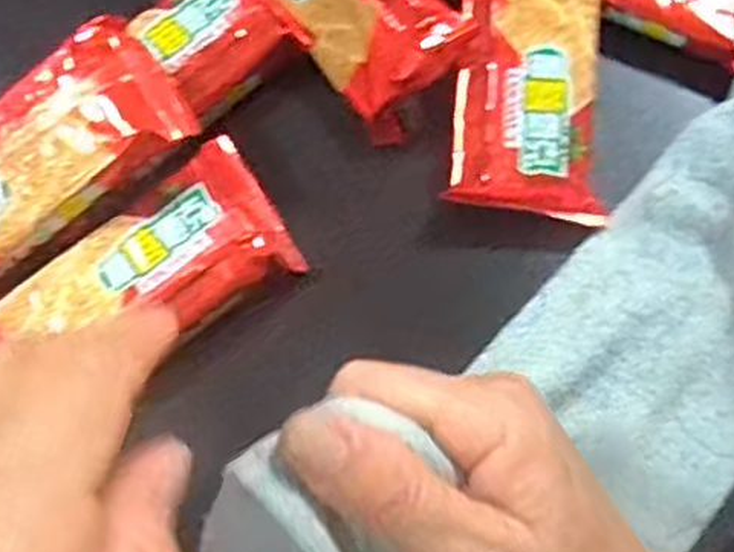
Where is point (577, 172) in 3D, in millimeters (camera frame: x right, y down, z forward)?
(76, -38, 321)

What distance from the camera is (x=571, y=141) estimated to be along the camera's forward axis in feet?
1.050

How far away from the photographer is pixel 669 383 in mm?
304

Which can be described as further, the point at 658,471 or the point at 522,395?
the point at 658,471

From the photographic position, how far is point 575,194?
1.052 ft

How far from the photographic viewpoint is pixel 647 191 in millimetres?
320

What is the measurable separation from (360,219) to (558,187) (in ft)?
0.247

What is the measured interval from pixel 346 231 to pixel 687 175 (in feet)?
0.416

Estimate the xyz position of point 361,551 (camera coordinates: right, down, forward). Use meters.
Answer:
(-0.001, 0.069, 0.231)

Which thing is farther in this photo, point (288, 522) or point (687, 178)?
point (687, 178)

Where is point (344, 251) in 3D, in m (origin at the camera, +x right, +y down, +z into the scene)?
(-0.008, -0.009, 0.337)

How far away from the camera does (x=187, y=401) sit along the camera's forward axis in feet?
1.064

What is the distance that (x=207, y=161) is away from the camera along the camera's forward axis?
0.343 metres

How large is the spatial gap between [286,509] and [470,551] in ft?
0.151

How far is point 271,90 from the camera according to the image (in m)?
0.356

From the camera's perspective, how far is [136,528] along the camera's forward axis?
182mm

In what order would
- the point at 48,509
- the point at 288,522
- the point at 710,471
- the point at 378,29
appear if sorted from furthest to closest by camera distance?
1. the point at 378,29
2. the point at 710,471
3. the point at 288,522
4. the point at 48,509

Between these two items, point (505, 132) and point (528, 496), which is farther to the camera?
point (505, 132)

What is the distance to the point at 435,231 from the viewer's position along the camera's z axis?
338mm

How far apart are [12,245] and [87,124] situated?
0.162 ft

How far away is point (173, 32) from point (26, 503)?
238 millimetres

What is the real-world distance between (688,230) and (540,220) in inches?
2.09

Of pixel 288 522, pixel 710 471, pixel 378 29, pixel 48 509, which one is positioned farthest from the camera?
pixel 378 29
